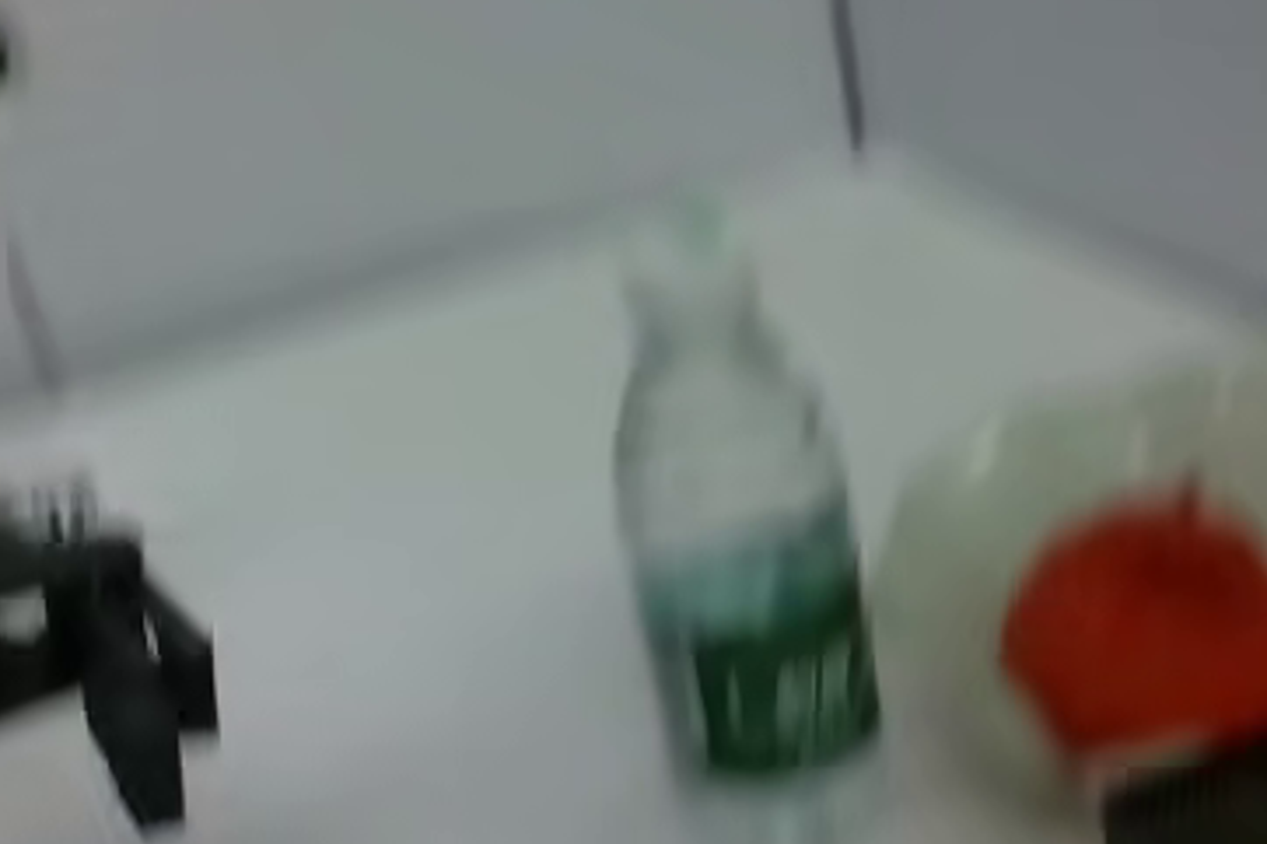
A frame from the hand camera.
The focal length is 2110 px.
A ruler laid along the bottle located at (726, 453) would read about 16.8 cm.
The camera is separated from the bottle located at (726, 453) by 51.9 cm.
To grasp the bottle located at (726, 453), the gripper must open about 5.6 cm.
